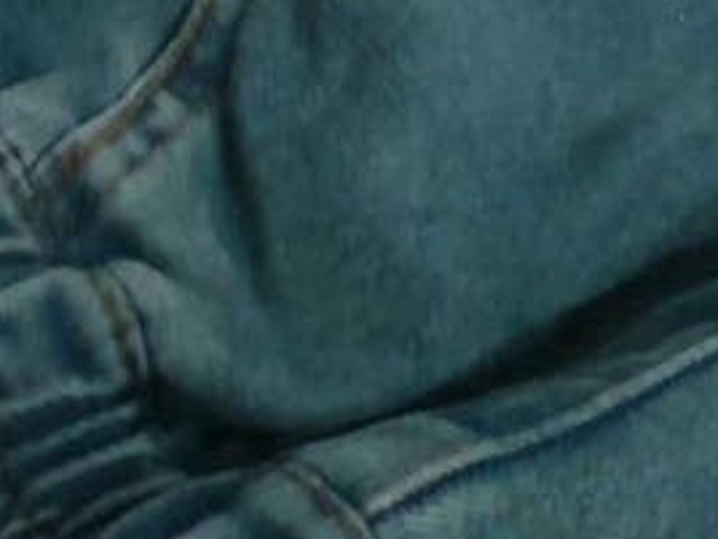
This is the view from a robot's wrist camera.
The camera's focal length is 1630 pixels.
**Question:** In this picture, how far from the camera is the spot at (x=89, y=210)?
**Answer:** Roughly 219 mm.

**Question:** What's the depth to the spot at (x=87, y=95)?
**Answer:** It's about 229 mm away.

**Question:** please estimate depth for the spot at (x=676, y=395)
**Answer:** I'd say 230 mm.

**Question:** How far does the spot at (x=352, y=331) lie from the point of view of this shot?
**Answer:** Roughly 233 mm from the viewpoint.

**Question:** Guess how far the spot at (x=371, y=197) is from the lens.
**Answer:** It's roughly 244 mm from the lens.

